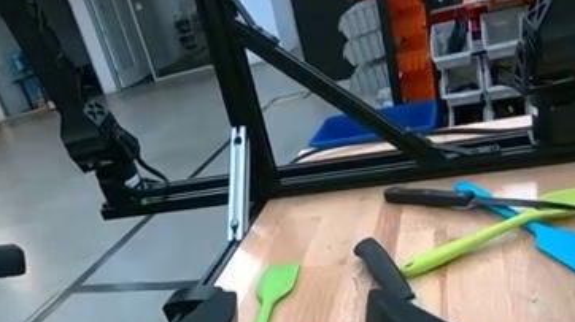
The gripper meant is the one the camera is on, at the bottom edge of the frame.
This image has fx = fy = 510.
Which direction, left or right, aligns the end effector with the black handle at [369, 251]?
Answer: Right, as far as I can tell.
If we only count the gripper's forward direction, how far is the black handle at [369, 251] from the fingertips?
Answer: 0.344 m ahead.
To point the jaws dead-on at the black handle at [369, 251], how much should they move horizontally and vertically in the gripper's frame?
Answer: Shift 0.101 m right and 0.140 m down.
